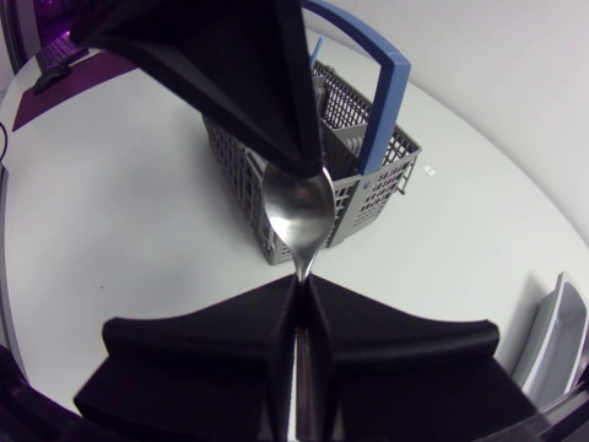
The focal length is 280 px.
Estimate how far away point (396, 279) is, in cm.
28.9
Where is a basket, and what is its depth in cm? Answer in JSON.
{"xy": [363, 190], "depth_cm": 22.5}
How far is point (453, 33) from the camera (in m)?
0.48
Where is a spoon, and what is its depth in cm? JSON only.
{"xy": [298, 198], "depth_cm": 10.3}
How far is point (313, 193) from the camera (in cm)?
10.3
